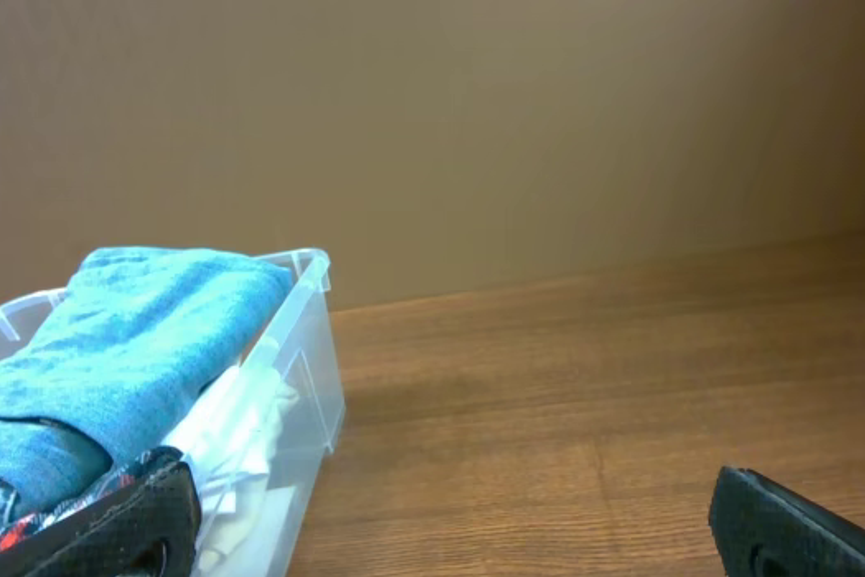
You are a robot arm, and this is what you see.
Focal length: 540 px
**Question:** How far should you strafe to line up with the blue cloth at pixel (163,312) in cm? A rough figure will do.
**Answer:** left: 21cm

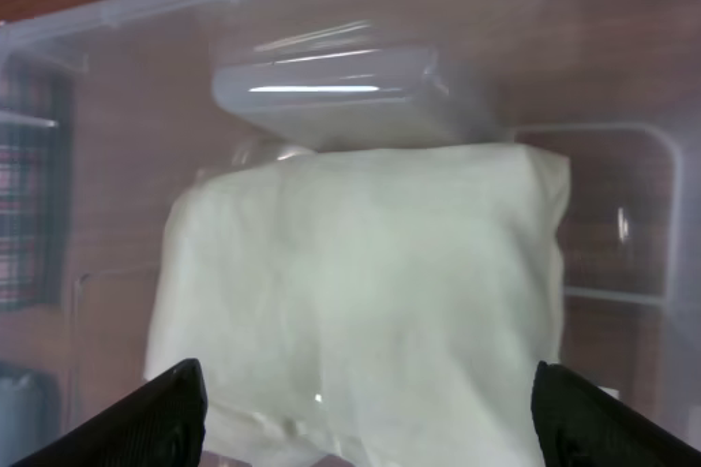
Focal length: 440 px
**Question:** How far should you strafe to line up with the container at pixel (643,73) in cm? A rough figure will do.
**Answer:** right: 11cm

